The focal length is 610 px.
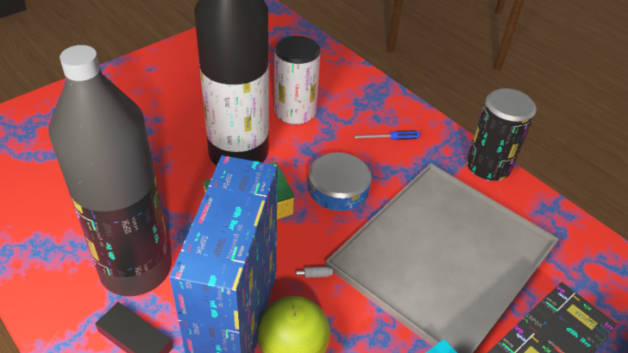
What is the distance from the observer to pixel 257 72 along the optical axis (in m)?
0.758

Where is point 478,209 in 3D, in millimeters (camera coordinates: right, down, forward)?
(224, 45, 840)

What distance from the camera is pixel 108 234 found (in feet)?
2.081

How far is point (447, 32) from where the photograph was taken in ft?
7.572

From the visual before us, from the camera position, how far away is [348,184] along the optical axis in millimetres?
815

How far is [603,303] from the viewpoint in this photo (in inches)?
29.50

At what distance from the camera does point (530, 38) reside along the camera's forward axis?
90.89 inches

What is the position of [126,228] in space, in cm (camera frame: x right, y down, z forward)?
(-19.5, 5.4, 63.3)

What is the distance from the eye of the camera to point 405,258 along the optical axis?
776mm

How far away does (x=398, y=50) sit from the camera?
2.211 meters

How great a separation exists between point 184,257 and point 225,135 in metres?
0.317

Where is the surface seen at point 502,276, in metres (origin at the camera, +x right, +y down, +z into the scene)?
(0.234, 0.124, 0.765)

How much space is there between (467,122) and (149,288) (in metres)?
1.441

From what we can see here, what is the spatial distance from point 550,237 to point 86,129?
1.930 ft

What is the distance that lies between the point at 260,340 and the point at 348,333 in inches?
4.48

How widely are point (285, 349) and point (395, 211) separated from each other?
0.282 meters

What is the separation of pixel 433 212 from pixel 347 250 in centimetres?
13.8

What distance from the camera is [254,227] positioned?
0.554m
